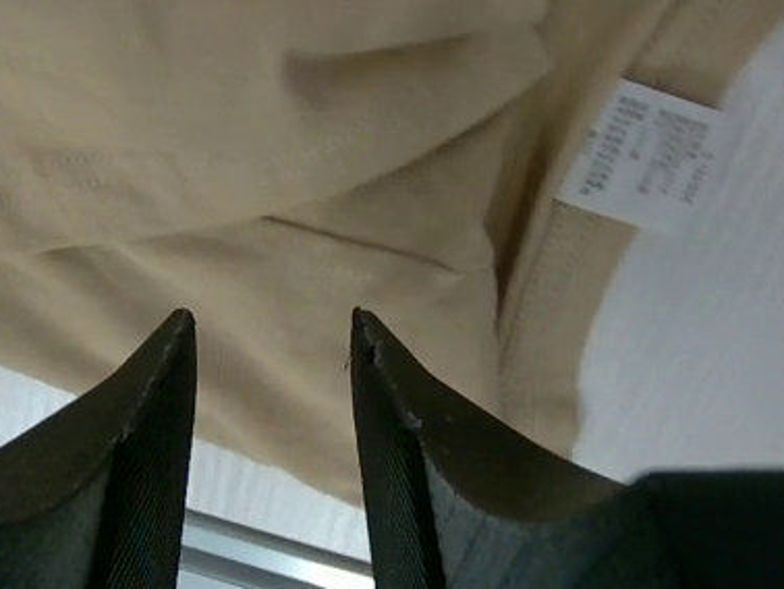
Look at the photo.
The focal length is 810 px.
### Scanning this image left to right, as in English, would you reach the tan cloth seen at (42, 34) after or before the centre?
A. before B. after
A

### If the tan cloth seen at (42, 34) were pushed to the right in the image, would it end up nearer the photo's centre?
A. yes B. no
A

